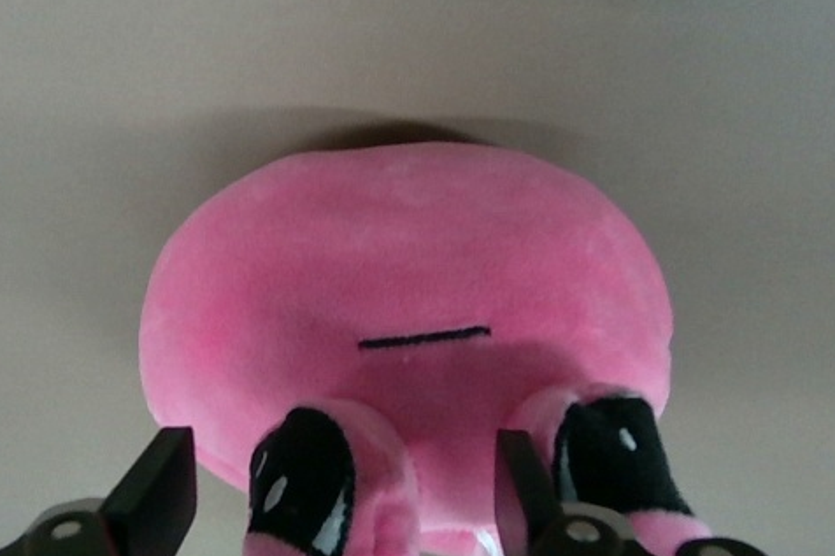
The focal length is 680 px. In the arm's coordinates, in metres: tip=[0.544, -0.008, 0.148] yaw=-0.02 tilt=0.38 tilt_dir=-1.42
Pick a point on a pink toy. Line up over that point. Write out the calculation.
Pink toy: pixel (358, 313)
Where the gripper would land: (343, 482)
Gap right in the picture ≈ 0.006 m
Gap up in the picture ≈ 0.026 m
Picture right, in the arm's axes = (cos(yaw), sin(yaw)) = (cos(-0.02), sin(-0.02)) = (1.000, -0.020)
Picture up, in the arm's axes = (-sin(yaw), cos(yaw)) = (0.020, 1.000)
Move = gap right · picture right + gap up · picture up = 0.006 · (1.000, -0.020) + 0.026 · (0.020, 1.000) = (0.007, 0.026) m
New position = tip + move = (0.544, -0.008) + (0.007, 0.026) = (0.551, 0.018) m
Length of the move = √(0.007² + 0.026²) = 0.027 m
Lined up already (within 0.02 m)? 0.027 ≥ 0.02, so no
